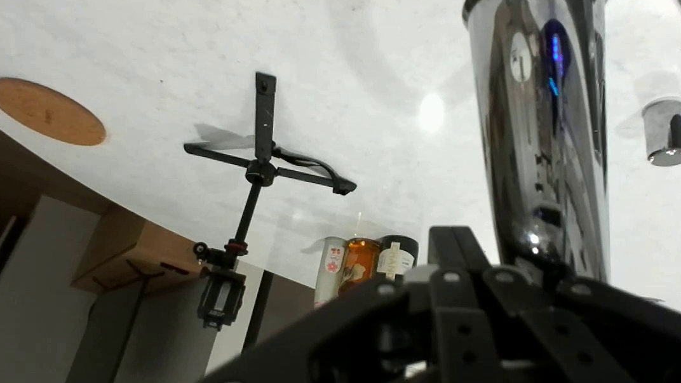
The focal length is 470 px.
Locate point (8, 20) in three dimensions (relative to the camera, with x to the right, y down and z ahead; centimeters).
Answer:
(-43.0, -22.2, 63.9)

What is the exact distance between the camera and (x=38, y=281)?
3399 millimetres

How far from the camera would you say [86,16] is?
1.959 feet

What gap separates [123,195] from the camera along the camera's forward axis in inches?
44.33

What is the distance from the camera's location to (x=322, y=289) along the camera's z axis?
41.00 inches

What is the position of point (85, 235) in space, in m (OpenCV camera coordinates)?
(-1.913, 0.333, 3.613)

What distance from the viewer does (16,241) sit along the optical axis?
3.79 meters

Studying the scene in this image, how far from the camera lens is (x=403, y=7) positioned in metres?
0.48

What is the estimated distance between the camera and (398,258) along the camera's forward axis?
0.98 metres

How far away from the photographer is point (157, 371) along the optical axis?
279.0cm

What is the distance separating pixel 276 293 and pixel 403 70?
8.623 feet

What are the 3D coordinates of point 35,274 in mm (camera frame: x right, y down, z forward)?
(-2149, 588, 3406)

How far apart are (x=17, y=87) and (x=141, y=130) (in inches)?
7.52

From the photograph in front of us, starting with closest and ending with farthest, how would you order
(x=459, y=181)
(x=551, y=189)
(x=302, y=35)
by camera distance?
(x=551, y=189) < (x=302, y=35) < (x=459, y=181)

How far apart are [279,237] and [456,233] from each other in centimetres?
104.2

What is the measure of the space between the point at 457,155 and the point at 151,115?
0.49m

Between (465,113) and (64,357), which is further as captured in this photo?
(64,357)

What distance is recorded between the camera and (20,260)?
3399 millimetres

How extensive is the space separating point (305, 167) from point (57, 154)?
0.55m

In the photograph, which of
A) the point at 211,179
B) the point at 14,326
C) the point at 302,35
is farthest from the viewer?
the point at 14,326

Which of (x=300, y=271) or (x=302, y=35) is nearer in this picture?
(x=302, y=35)

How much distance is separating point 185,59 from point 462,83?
358 mm

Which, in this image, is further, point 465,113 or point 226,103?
point 226,103
